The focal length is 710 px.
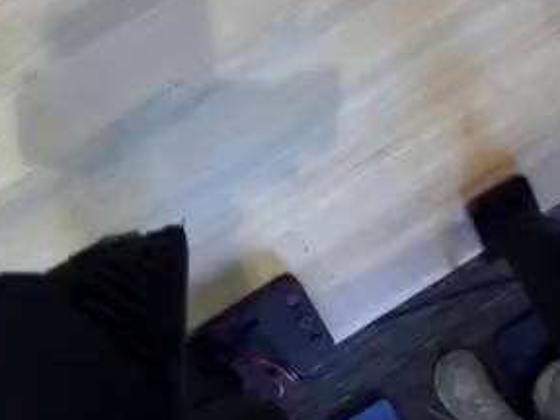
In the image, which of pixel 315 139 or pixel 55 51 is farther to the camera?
pixel 315 139

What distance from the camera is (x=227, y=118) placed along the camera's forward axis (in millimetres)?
444

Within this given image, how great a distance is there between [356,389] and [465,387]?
0.701 feet

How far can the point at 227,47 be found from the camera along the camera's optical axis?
0.431 m

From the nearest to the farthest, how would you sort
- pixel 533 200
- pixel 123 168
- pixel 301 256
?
pixel 123 168, pixel 301 256, pixel 533 200

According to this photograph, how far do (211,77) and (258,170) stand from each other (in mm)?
69

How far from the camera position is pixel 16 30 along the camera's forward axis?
389 millimetres

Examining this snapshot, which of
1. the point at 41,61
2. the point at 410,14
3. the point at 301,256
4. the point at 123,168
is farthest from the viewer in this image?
the point at 301,256

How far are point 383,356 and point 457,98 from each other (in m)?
1.095

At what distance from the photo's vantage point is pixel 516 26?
0.488 m

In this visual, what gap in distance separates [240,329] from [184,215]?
0.089 meters

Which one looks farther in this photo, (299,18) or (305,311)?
(305,311)

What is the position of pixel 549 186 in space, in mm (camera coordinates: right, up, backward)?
(190, 17, -536)

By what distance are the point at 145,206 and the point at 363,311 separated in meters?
0.179

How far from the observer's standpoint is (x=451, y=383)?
150.9cm

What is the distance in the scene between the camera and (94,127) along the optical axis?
42.0 centimetres

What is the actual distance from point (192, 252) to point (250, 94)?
10.9 centimetres

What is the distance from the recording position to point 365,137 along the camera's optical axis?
1.570 ft

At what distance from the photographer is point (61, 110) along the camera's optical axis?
0.411 meters

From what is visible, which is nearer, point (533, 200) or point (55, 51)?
point (55, 51)

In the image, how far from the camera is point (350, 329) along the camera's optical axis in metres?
0.523

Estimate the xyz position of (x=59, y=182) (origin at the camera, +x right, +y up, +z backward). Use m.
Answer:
(-0.135, 0.017, -0.423)

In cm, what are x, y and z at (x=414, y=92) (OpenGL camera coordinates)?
(8.7, 7.7, -48.0)
